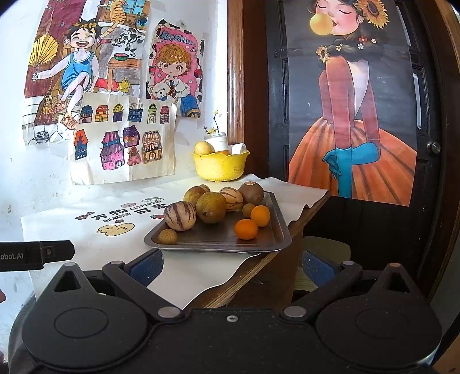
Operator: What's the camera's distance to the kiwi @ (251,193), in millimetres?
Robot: 445 millimetres
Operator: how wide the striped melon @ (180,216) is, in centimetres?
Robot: 5.1 centimetres
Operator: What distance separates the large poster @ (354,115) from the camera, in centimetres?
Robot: 75.8 centimetres
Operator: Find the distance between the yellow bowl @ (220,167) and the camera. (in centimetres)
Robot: 69.4 centimetres
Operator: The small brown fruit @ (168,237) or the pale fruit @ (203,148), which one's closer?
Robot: the small brown fruit
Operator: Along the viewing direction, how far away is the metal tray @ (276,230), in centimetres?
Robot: 31.9 centimetres
